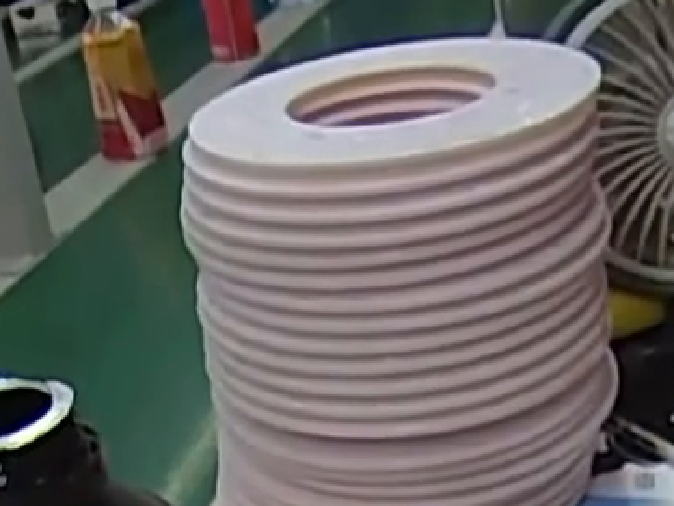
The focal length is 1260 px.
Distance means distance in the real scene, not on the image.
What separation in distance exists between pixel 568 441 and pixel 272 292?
159 millimetres

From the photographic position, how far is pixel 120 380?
43.22 inches

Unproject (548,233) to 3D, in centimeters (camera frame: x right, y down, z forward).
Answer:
(9.0, -0.9, 55.3)

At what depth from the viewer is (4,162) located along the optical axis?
48.28 inches

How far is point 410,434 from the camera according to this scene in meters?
0.561

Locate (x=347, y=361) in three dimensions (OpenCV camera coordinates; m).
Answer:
(0.004, 0.047, 0.555)

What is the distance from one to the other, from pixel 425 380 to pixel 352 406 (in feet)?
0.111

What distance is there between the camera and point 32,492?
1.125 feet

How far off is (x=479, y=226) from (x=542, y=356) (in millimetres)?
76

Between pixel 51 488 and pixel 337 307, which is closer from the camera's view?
pixel 51 488

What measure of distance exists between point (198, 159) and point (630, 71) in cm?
30.3

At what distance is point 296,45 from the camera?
6.333 feet

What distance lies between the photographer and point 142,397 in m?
1.112

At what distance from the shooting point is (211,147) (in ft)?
1.919

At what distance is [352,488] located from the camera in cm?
57.9

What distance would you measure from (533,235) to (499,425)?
88 millimetres

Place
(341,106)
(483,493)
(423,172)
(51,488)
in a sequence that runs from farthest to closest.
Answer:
(341,106)
(483,493)
(423,172)
(51,488)

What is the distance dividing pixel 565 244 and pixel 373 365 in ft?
0.326

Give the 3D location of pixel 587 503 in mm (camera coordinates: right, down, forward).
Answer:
(122, 122, 644)

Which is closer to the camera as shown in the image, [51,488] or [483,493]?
[51,488]

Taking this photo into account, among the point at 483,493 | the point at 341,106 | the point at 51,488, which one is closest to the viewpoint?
the point at 51,488

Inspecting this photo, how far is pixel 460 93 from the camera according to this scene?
2.107ft
